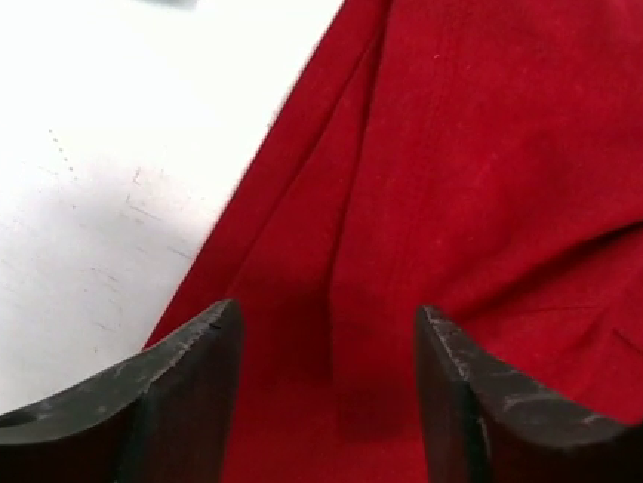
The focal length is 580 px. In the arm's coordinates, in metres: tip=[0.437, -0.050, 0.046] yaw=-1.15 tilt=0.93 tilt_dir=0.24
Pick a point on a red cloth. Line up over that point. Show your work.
Red cloth: pixel (513, 145)
Going straight down, the gripper lands at: (306, 308)
Error right in the image ≈ 0.066 m
Error up in the image ≈ 0.053 m
Image right, in the arm's axes = (cos(yaw), sin(yaw)) = (cos(-1.15), sin(-1.15)) = (0.408, -0.913)
Image up, in the arm's axes = (-sin(yaw), cos(yaw)) = (0.913, 0.408)
Move = error right · image right + error up · image up = 0.066 · (0.408, -0.913) + 0.053 · (0.913, 0.408) = (0.075, -0.039) m
Goal = tip + move = (0.437, -0.050) + (0.075, -0.039) = (0.512, -0.089) m
Length of the move = √(0.075² + (-0.039)²) = 0.085 m
Already lined up (within 0.02 m)? 0.085 ≥ 0.02, so no
